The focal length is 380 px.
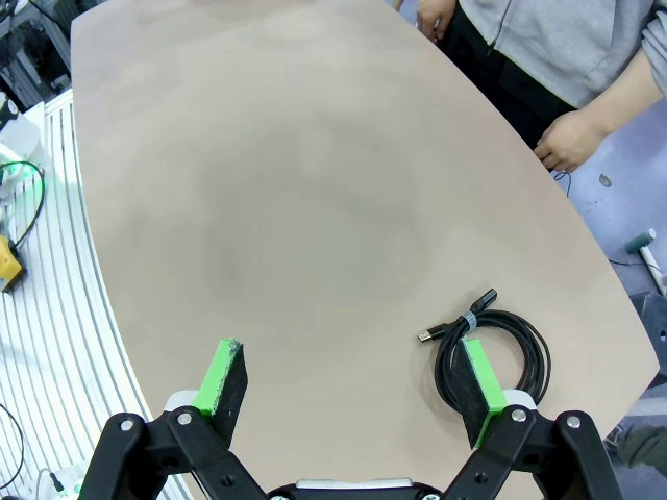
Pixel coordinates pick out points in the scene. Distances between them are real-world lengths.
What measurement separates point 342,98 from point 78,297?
0.54 m

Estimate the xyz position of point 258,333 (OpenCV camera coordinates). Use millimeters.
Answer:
(-81, 79, 384)

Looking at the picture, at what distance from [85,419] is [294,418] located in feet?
1.25

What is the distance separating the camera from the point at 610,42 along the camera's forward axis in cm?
37.6

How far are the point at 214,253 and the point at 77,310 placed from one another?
0.33 metres

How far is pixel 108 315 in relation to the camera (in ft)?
1.72

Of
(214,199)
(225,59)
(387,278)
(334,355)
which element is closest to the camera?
(334,355)

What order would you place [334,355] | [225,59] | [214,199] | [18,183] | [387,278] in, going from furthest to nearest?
1. [18,183]
2. [225,59]
3. [214,199]
4. [387,278]
5. [334,355]

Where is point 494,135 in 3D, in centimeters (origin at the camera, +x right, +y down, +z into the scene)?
(22.8, -17.7, 48.7)

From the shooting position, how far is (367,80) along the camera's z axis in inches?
20.21

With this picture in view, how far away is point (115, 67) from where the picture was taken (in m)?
0.53

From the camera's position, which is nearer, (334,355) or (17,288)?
(334,355)

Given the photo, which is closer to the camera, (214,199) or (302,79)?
(214,199)

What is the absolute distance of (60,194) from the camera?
598 millimetres

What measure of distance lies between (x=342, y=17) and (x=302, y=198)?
0.39 metres

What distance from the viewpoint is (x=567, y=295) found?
409mm

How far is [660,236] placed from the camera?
1.46 m

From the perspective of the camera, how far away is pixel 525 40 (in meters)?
0.48

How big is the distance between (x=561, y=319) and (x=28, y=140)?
1.07 m

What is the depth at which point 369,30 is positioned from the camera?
560mm

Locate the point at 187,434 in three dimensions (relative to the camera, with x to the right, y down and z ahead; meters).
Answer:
(-0.037, 0.044, 0.081)

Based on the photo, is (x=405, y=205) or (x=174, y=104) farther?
(x=174, y=104)

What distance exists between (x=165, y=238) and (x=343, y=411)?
0.28m
